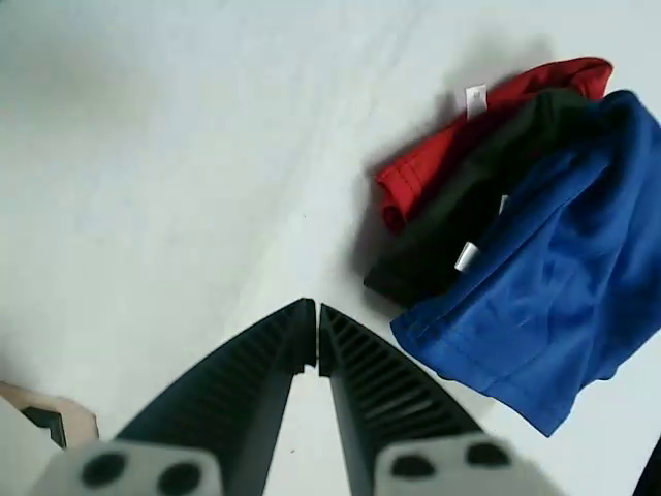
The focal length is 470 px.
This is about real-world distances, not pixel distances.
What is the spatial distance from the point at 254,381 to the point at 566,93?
0.213m

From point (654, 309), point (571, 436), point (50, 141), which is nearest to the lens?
point (50, 141)

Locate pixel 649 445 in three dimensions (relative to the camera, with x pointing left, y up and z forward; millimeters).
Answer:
(-270, -170, 388)

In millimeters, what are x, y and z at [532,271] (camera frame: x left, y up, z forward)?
(-92, -13, 209)

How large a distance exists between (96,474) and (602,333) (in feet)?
0.861

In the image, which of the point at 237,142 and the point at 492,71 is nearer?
the point at 237,142

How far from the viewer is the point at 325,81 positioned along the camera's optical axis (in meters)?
0.231

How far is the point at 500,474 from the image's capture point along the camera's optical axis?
0.236 feet

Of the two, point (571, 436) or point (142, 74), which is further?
point (571, 436)

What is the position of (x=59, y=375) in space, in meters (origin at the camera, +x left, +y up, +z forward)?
(0.114, -0.057, 0.202)

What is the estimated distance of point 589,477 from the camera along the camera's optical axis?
14.19 inches

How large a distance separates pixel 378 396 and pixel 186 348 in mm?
150

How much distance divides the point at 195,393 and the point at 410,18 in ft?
0.727

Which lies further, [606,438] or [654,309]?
[606,438]

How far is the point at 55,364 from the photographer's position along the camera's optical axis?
0.658 feet

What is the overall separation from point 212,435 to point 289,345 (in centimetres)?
3.7

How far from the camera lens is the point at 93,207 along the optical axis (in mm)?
198

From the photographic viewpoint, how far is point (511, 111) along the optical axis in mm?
242

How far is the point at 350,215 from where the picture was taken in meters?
0.248

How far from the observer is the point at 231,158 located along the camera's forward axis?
218 mm

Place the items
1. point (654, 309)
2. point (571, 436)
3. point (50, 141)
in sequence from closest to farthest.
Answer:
point (50, 141) < point (654, 309) < point (571, 436)

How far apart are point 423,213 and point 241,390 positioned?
0.509 feet

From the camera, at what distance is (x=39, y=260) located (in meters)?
0.193
